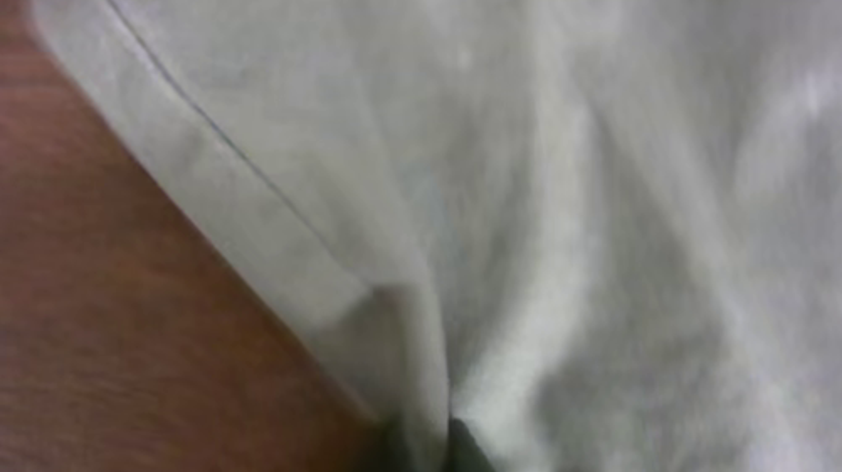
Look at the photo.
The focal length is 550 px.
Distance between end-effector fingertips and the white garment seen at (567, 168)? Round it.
3 inches

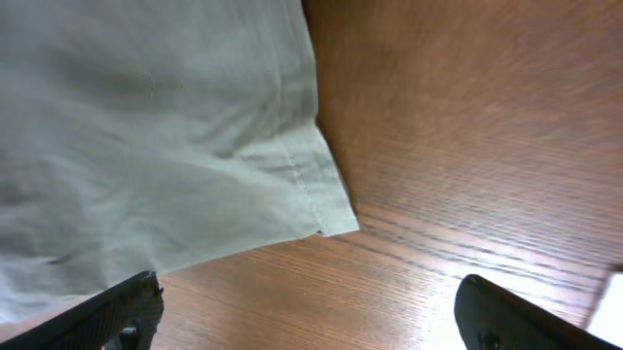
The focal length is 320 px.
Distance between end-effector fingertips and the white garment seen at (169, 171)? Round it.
6 inches

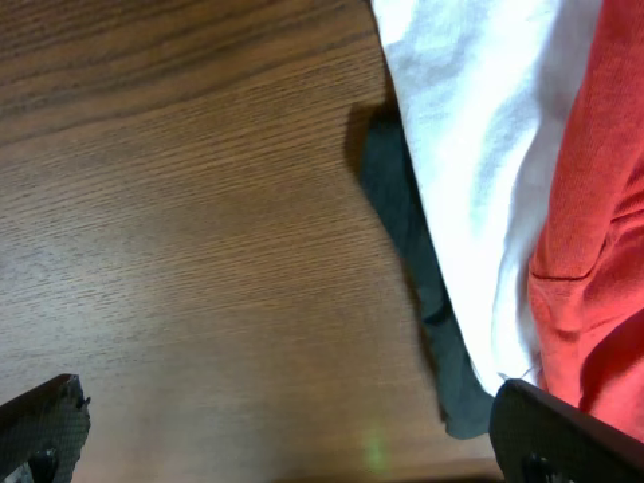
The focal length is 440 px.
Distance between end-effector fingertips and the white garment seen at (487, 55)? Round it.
5 inches

